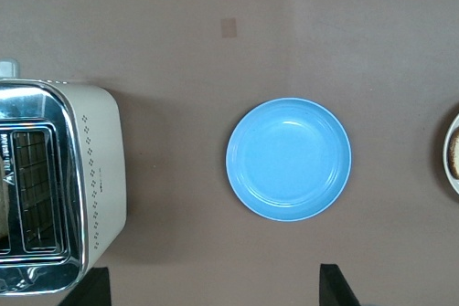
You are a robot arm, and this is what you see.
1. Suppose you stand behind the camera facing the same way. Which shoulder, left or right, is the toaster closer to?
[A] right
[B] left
B
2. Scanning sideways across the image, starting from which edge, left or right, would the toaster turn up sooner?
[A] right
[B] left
B
